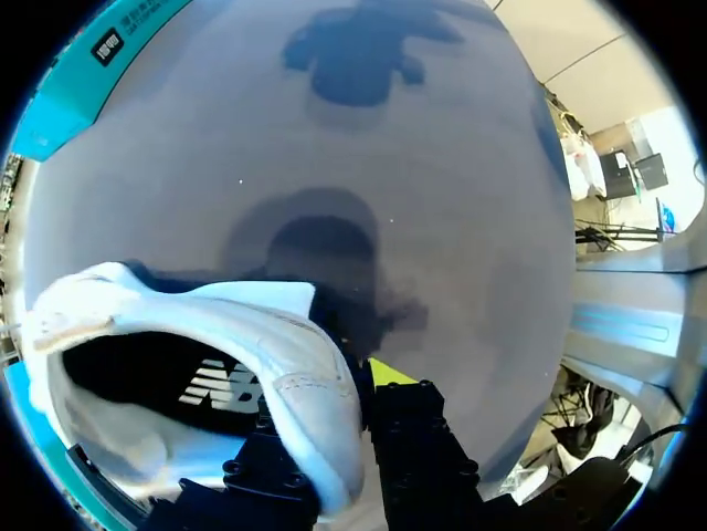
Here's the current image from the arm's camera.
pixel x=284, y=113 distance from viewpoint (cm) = 14.5
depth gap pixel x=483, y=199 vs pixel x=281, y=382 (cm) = 10.2
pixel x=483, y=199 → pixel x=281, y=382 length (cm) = 19.2
